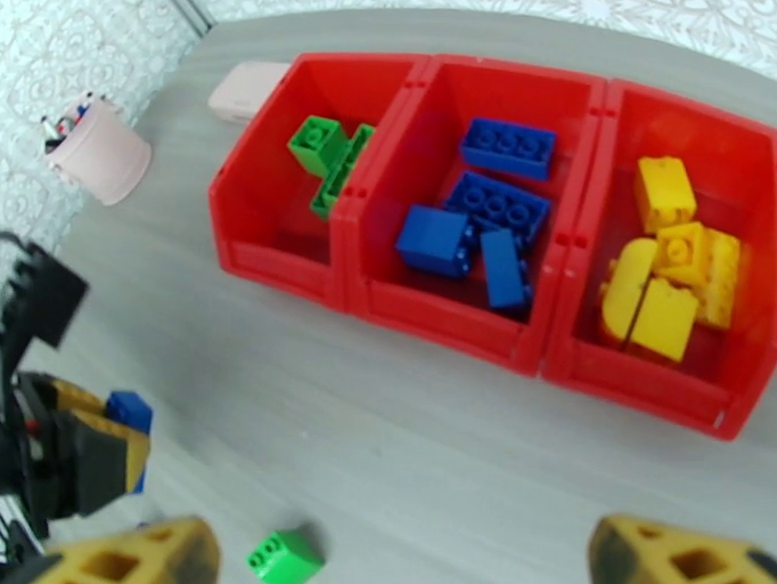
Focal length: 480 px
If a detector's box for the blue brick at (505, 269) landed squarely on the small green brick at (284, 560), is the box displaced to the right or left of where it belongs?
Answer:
left
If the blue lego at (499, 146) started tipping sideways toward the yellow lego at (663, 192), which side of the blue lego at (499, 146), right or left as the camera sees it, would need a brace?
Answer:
right
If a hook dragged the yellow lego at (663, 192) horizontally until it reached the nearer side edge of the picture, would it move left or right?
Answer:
right
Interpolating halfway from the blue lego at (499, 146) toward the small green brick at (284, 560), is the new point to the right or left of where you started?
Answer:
left
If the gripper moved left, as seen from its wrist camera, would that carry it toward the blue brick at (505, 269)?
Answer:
no
